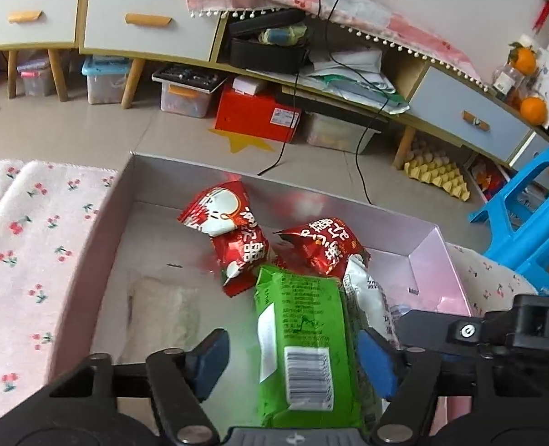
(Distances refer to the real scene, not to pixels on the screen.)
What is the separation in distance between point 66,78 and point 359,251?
1.062m

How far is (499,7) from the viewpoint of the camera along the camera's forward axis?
0.806 m

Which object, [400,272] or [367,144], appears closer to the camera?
[400,272]

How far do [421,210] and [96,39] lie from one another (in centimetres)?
103.4

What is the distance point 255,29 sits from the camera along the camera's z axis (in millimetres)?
707

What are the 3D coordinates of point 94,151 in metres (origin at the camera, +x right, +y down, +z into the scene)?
(-0.443, -0.184, 0.738)

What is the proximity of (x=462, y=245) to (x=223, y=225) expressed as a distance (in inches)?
36.14

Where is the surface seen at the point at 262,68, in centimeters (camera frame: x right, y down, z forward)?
(-3.4, -39.0, 79.5)

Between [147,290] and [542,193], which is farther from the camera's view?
[542,193]

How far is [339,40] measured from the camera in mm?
829

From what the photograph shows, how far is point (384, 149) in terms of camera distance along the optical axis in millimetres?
1120

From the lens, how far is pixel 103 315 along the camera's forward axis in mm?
172

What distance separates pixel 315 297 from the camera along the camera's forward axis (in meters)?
0.173

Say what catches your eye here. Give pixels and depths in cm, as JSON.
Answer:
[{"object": "pink box", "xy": [82, 266], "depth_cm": 14.6}]

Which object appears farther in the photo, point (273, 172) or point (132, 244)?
point (273, 172)

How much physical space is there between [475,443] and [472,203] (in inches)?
49.17

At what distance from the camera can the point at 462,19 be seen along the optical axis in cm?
87.1

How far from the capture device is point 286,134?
0.941m
